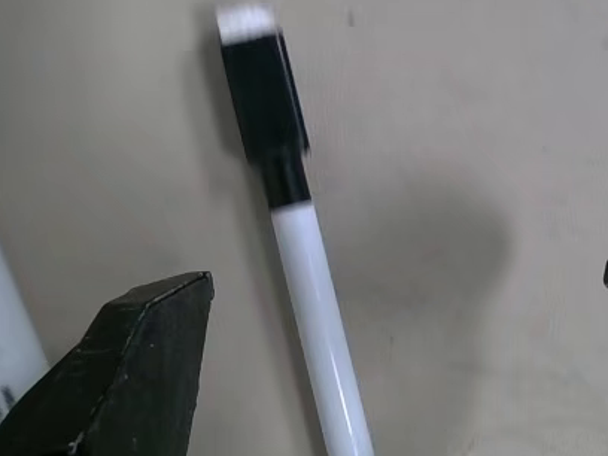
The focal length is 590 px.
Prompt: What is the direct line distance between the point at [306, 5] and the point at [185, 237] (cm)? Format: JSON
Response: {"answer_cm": 5.5}

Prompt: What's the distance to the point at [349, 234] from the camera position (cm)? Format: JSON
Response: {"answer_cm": 12.5}

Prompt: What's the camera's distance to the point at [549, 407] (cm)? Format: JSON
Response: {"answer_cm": 12.9}

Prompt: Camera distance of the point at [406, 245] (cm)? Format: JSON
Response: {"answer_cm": 12.6}

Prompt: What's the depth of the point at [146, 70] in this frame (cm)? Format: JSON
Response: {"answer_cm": 12.2}

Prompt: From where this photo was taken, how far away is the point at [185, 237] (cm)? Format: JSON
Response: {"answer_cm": 12.6}

